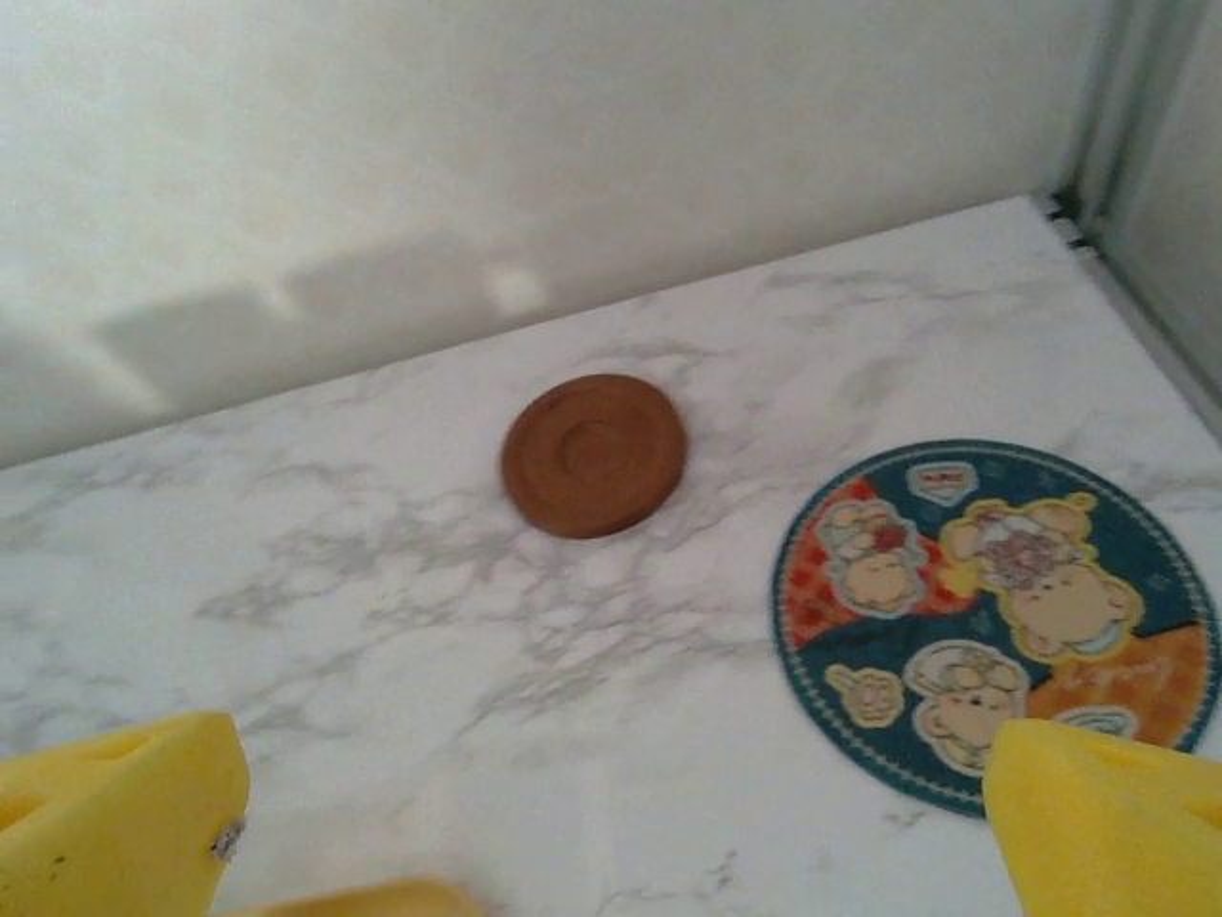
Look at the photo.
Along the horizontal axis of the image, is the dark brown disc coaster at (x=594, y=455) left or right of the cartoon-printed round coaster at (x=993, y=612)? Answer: left
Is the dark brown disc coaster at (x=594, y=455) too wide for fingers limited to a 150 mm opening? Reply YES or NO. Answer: NO
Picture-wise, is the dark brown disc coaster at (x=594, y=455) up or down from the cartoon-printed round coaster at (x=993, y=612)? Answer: up
